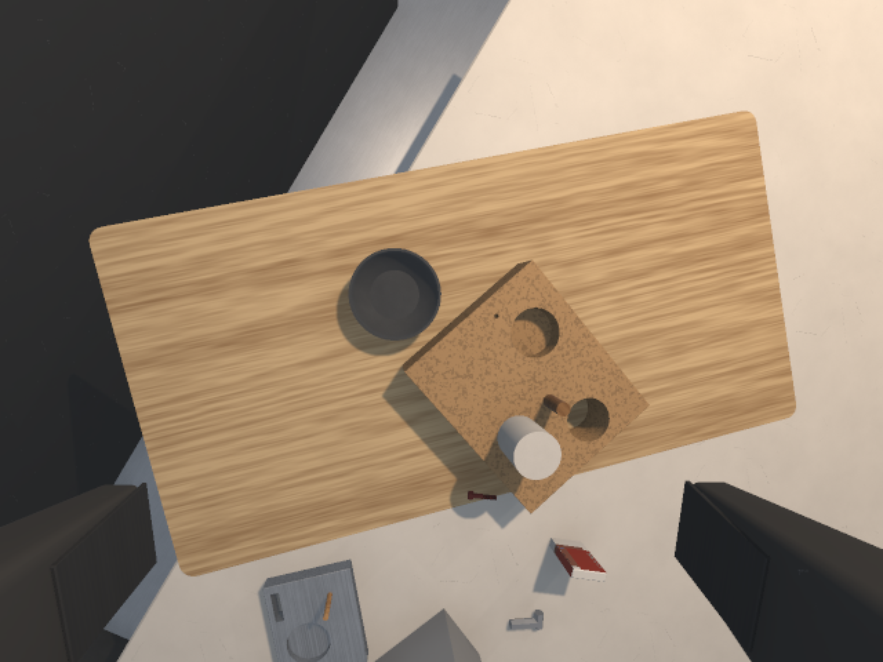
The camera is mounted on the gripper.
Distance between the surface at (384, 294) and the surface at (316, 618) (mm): 312 mm
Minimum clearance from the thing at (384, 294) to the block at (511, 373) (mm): 14 mm
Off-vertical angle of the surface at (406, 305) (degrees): 89°
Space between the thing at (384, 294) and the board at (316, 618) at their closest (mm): 221 mm
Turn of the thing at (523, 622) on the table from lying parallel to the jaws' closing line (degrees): 0°
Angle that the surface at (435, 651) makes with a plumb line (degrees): 0°
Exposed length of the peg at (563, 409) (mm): 33 mm
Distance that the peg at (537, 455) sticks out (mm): 51 mm
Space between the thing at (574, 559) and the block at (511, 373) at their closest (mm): 60 mm
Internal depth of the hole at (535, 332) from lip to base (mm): 20 mm
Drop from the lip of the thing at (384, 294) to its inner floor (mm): 21 mm
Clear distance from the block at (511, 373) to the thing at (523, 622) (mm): 127 mm
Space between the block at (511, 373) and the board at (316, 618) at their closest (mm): 163 mm
